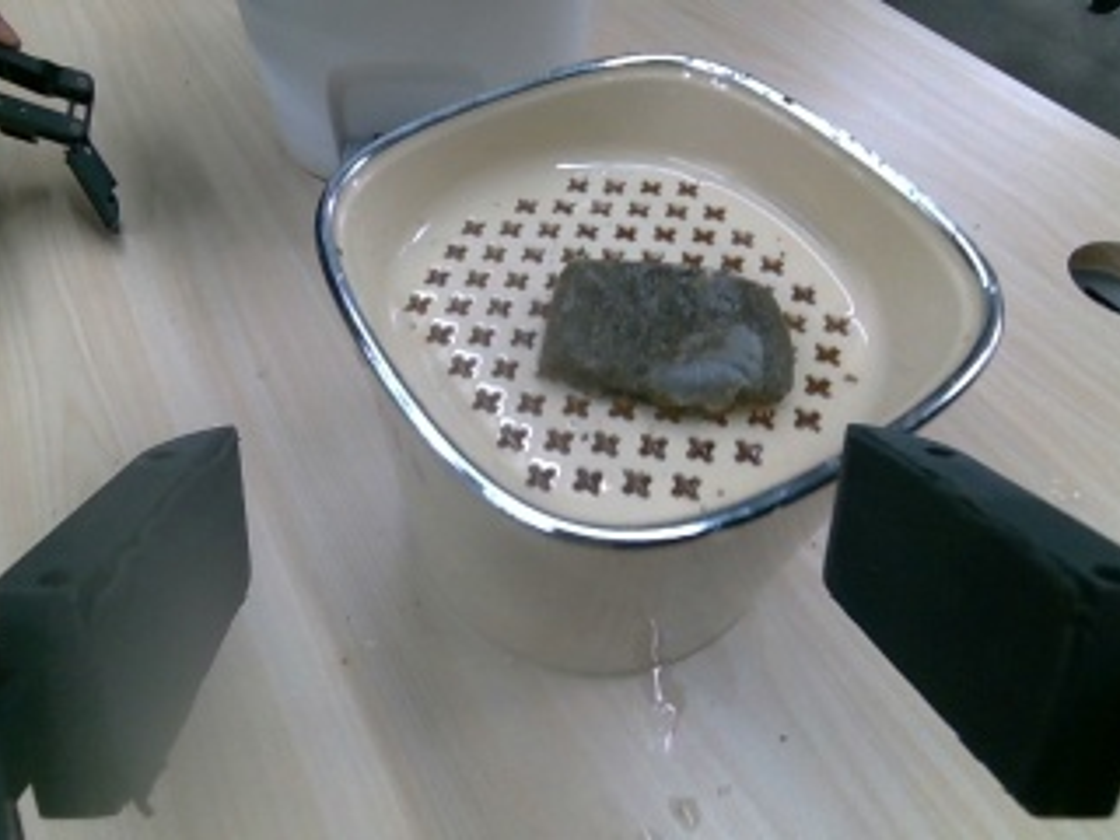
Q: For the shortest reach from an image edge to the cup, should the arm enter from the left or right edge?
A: left
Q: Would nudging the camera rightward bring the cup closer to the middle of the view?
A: no
